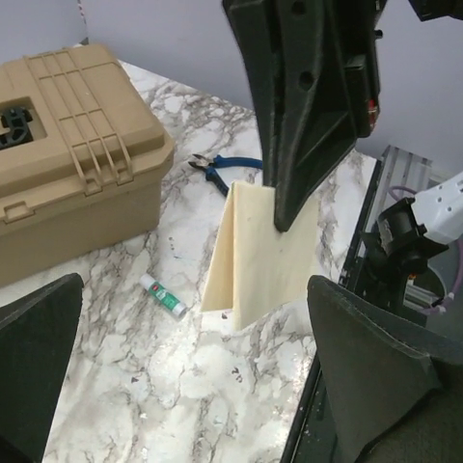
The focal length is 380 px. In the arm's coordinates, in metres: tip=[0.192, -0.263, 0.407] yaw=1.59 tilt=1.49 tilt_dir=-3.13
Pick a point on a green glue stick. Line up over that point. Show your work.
Green glue stick: at (149, 284)
Going straight down, the gripper lands at: (178, 432)
Gap right in the picture ≈ -0.054 m
Gap up in the picture ≈ 0.195 m
Picture right, in the arm's axes = (cos(yaw), sin(yaw)) = (cos(1.59), sin(1.59)) = (-0.019, 1.000)
Picture up, in the arm's axes = (-sin(yaw), cos(yaw)) = (-1.000, -0.019)
Move = gap right × picture right + gap up × picture up = -0.054 × (-0.019, 1.000) + 0.195 × (-1.000, -0.019) = (-0.194, -0.058) m
Goal = tip + move = (0.192, -0.263) + (-0.194, -0.058) = (-0.002, -0.321) m
Length of the move = √((-0.194)² + (-0.058)²) = 0.202 m
Lined up before the move (within 0.02 m)? 0.202 ≥ 0.02, so no
